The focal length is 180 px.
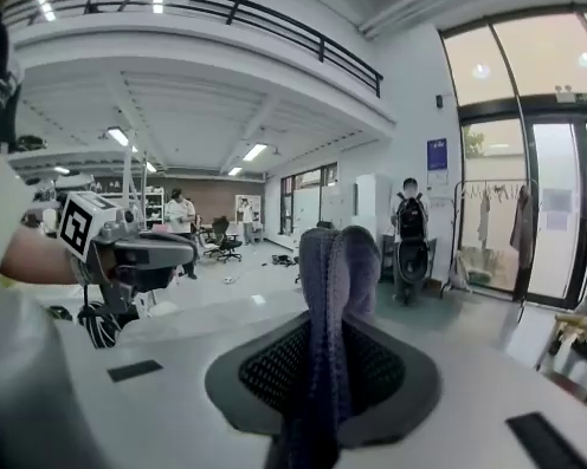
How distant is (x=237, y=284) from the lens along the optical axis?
10.184 feet

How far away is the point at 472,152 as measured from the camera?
58.58 inches

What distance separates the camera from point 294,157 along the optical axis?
4.775 meters

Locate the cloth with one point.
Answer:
(331, 282)

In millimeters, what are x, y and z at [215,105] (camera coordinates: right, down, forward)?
(-1200, -1832, 2227)

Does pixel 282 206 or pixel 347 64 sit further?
pixel 282 206

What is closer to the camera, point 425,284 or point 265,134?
point 425,284

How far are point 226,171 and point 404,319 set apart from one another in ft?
19.865

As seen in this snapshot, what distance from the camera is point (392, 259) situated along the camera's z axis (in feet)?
8.136

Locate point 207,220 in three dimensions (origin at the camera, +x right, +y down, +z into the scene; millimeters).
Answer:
(-2735, -426, 5601)

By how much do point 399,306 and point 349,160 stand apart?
8.916 feet

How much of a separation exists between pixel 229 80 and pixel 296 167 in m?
3.596

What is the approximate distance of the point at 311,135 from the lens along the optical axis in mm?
3227

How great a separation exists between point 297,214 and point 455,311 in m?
4.331

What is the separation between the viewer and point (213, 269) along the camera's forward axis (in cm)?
372.3

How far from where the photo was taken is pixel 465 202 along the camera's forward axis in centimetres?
166.7

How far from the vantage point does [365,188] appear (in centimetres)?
250.3
